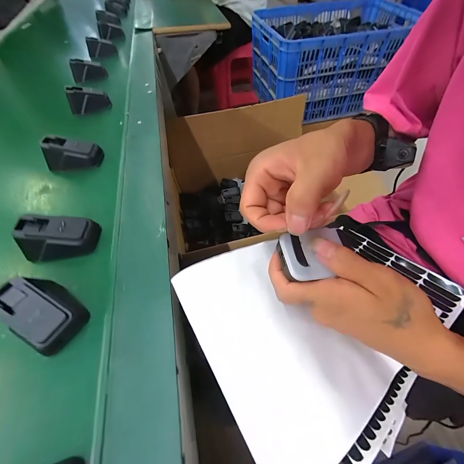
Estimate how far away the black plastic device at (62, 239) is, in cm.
25.0
